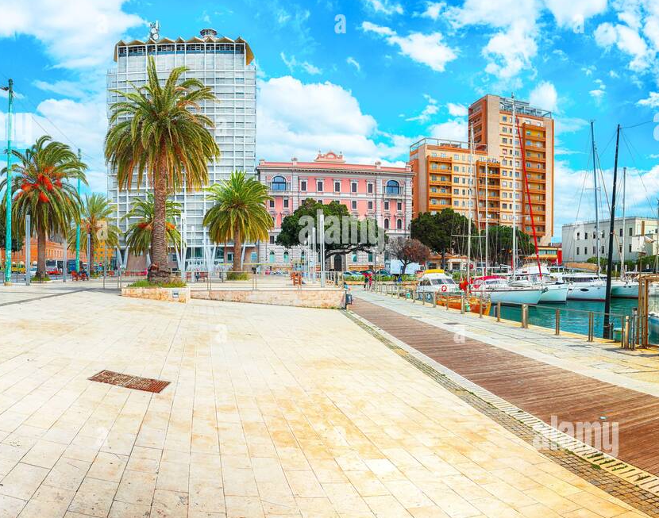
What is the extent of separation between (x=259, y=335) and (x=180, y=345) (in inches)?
126

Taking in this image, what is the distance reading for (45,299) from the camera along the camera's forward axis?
18.4m

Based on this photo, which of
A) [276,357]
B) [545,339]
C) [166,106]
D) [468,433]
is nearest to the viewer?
[468,433]

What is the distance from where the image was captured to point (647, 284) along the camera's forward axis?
13.6 m

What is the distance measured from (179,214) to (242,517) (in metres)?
47.9

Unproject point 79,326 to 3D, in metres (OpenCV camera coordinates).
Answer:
(-6.28, 1.70, 12.28)

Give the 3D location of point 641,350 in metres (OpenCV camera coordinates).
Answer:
(9.01, 2.63, 13.66)

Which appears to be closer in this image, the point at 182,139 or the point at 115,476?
the point at 115,476

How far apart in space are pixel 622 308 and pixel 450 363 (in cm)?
4048

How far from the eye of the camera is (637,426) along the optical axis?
7167 mm

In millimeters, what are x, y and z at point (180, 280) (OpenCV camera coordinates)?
(-7766, 1124, 25503)

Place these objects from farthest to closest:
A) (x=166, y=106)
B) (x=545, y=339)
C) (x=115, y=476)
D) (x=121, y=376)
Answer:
(x=166, y=106) > (x=545, y=339) > (x=121, y=376) > (x=115, y=476)

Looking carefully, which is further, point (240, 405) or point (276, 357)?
point (276, 357)

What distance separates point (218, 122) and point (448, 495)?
77.3 meters

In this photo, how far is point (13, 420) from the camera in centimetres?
549

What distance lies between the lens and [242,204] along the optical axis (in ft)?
138

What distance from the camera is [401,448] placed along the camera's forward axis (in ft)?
20.1

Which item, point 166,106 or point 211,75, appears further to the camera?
point 211,75

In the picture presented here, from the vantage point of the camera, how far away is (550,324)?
112 feet

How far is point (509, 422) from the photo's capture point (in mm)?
7352

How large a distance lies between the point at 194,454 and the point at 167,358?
476 cm

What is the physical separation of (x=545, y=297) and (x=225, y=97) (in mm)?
56988

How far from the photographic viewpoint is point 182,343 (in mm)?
11708
